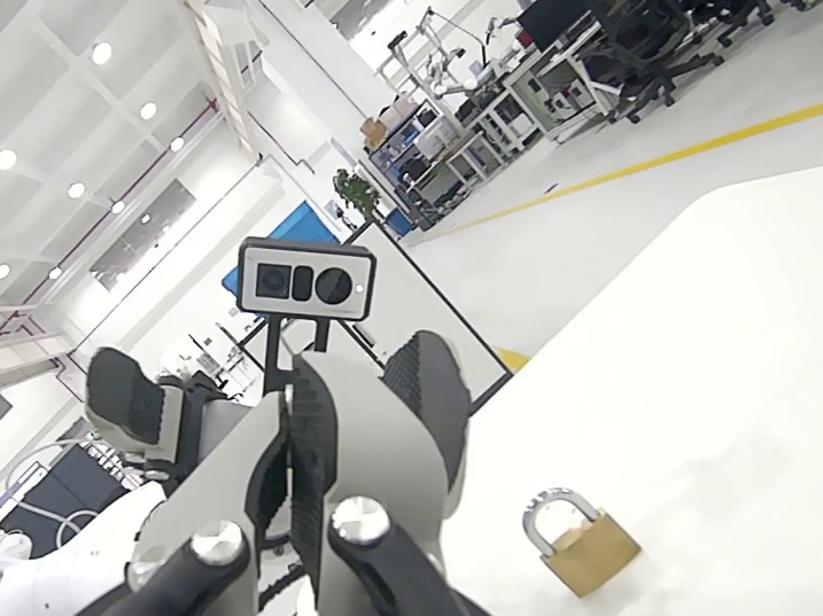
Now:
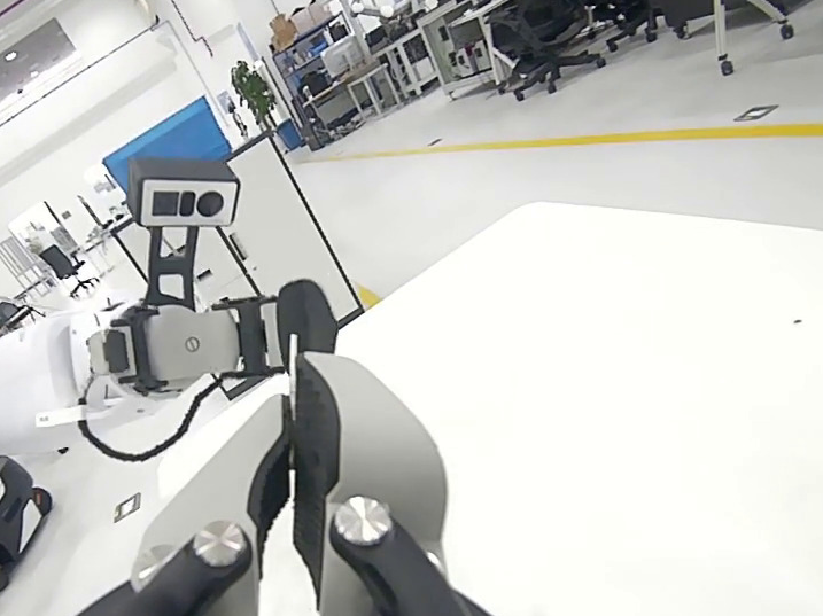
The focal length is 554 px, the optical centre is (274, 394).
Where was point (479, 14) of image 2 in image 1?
[567, 55]
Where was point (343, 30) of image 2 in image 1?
[431, 114]
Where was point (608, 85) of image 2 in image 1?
[734, 80]
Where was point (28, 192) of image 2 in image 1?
[173, 328]
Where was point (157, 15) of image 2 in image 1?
[260, 152]
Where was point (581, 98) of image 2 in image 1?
[705, 101]
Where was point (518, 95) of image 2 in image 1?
[632, 119]
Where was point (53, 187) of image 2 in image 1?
[194, 320]
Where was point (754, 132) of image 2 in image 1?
out of view
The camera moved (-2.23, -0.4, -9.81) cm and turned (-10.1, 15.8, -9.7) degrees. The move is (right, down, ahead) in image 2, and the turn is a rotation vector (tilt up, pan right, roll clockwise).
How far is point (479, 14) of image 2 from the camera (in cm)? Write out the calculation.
Match in image 1: (567, 55)
Lens distortion: too large to triangulate
Depth by eye ≈ 421.8 cm
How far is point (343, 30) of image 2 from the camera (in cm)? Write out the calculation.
Match in image 1: (431, 114)
Lens distortion: too large to triangulate
Depth by eye ≈ 576.7 cm
